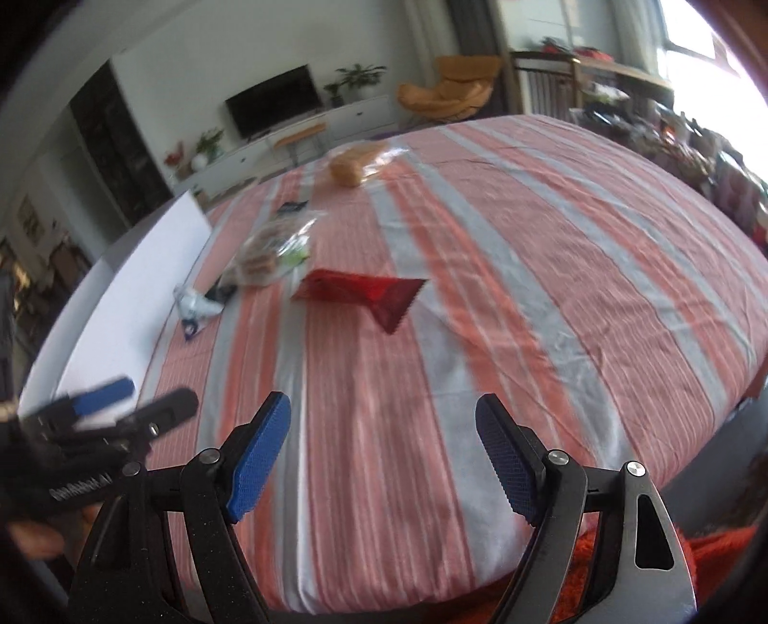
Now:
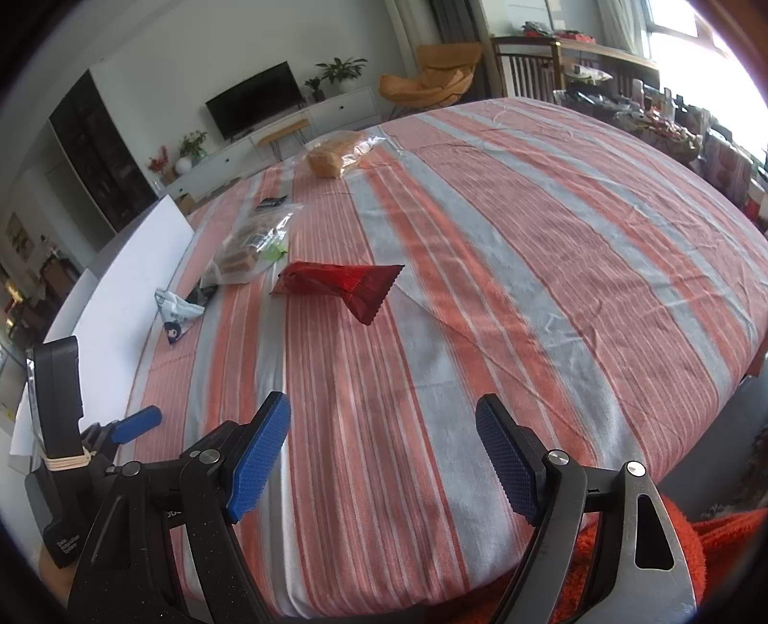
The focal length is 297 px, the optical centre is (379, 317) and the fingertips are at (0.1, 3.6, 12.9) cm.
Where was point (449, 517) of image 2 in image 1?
[459, 518]
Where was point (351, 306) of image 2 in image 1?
[376, 316]
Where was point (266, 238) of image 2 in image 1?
[288, 242]
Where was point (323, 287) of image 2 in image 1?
[348, 295]
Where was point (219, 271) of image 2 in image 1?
[240, 272]
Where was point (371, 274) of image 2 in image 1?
[395, 286]
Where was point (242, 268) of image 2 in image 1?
[263, 270]
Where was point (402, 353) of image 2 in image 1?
[420, 362]
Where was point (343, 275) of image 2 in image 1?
[369, 285]
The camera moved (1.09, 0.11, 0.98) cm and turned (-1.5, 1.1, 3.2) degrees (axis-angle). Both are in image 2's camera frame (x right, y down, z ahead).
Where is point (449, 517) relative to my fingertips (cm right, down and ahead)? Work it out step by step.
Match in image 1: (459, 518)
Lens distortion: too large to triangulate
Depth ≈ 11.8 cm
Right of the camera ≈ 3.4 cm
Down from the camera ≈ 9.8 cm
From the fingertips = (right, down, depth) - fingertips = (3.4, 9.8, 11.8) - (0.1, 3.6, 12.9) = (3.3, 6.2, -1.1) cm
Between the fingers? no
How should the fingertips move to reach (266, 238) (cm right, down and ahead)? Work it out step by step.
Match in image 1: (288, 242)
Lens distortion: too large to triangulate
Depth ≈ 28.9 cm
Right of the camera ≈ -11.9 cm
Down from the camera ≈ -8.4 cm
From the fingertips = (right, down, depth) - fingertips = (-11.9, -8.4, 28.9) - (0.1, 3.6, 12.9) = (-12.0, -12.0, 16.0) cm
Between the fingers? no
